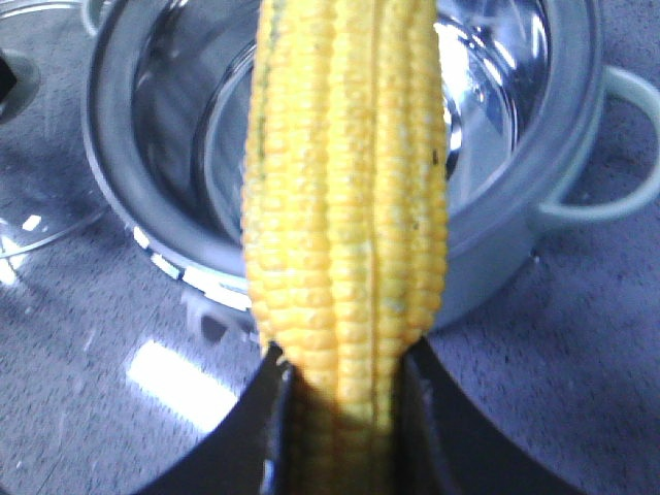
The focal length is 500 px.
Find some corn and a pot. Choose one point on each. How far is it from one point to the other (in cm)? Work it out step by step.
Corn: at (344, 211), depth ≈ 10.0 cm
Pot: at (159, 93), depth ≈ 28.2 cm
Gap across the image ≈ 12.4 cm
Depth gap = 28.2 - 10.0 = 18.2 cm
Total distance = sqrt(gap across the image^2 + depth gap^2) = sqrt(12.4^2 + 18.2^2) = 22.0 cm
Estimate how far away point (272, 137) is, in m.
0.105
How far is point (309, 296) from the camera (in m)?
0.098
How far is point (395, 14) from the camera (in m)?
0.107
